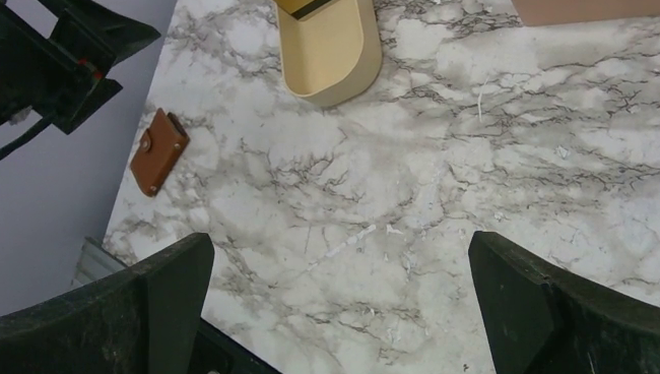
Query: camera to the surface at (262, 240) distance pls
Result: About 0.500 metres
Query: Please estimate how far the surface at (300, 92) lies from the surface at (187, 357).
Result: About 0.368 metres
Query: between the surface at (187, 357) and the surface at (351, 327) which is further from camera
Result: The surface at (351, 327)
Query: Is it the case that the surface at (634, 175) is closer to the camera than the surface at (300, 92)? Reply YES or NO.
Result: YES
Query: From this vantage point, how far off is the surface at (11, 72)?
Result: About 0.348 metres
